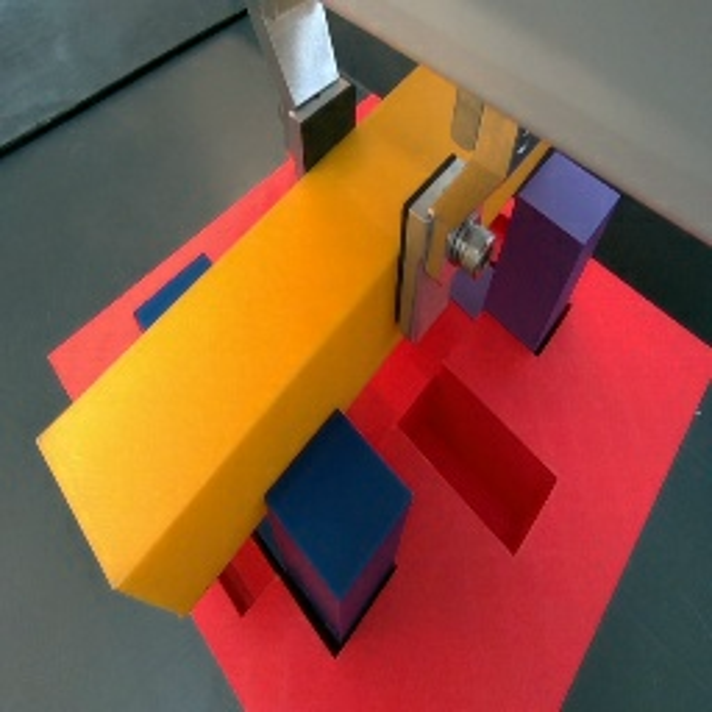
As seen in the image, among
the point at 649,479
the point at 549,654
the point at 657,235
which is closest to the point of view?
the point at 549,654

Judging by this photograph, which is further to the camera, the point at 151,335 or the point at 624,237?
the point at 624,237

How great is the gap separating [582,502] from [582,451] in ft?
0.058

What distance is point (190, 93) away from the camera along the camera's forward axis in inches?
15.07

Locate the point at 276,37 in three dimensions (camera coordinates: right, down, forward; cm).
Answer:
(-1.9, -6.3, 11.4)

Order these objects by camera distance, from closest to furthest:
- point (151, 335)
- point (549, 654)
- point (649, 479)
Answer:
point (151, 335), point (549, 654), point (649, 479)

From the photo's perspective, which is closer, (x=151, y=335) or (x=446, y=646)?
(x=151, y=335)

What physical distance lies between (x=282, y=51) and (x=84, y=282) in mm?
239

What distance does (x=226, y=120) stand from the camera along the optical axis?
367mm

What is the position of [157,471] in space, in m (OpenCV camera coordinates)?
(-0.041, 0.019, 0.092)

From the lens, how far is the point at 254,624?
15.6 centimetres

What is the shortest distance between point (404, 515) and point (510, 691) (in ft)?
0.224

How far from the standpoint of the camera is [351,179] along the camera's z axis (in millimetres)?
130

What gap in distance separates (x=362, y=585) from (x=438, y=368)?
0.352 feet

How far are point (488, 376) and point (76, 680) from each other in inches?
8.46

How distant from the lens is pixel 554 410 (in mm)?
195

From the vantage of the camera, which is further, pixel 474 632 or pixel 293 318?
pixel 474 632

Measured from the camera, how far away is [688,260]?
0.253 meters

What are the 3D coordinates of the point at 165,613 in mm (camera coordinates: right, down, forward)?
(-88, 93, 207)

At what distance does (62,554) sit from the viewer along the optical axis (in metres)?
0.218

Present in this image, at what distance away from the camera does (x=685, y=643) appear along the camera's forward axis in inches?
8.05

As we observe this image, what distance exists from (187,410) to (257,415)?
16mm

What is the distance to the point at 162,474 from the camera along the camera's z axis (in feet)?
0.301
